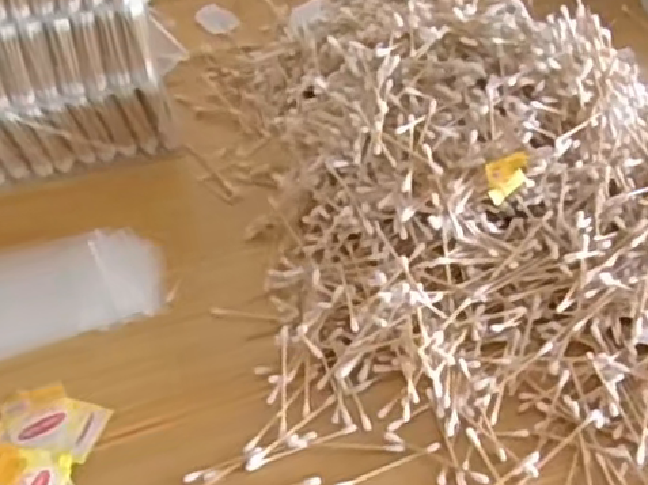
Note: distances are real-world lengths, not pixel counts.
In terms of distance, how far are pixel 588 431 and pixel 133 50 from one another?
16.59 inches

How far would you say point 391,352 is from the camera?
606mm

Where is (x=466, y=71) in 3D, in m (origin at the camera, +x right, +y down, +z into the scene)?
(0.108, -0.129, 0.657)

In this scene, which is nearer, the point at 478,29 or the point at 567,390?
the point at 567,390

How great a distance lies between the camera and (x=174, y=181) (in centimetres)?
77.5

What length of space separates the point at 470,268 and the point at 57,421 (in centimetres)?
28.7

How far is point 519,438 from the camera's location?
570mm

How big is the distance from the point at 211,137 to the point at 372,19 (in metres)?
0.170

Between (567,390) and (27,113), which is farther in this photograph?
(27,113)

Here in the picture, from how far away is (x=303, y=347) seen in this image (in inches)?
24.04

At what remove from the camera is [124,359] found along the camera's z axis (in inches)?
24.64

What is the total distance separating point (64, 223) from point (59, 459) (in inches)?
9.37

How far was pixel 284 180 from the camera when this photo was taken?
0.689 meters

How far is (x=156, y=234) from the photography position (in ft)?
2.557

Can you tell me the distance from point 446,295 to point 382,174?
9.9 cm

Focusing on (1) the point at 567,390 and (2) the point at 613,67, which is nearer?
(1) the point at 567,390

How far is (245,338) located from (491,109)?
0.237 metres

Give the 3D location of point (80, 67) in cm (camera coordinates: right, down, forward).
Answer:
(-17.4, -12.8, 67.6)

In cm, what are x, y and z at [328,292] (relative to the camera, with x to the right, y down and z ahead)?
(0.5, 3.5, 62.8)

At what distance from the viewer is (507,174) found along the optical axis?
0.609 metres

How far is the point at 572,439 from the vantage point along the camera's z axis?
0.562 meters
